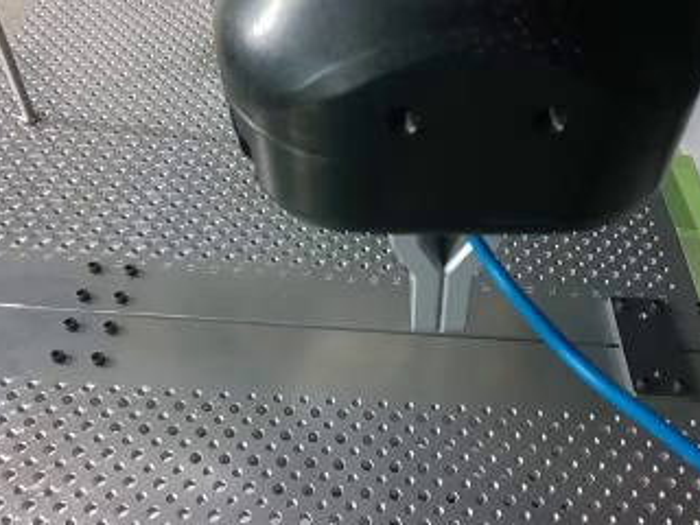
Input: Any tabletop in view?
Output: yes
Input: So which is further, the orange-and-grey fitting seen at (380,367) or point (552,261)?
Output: not in the image
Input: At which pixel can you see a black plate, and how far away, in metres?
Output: (646,346), 0.542 m
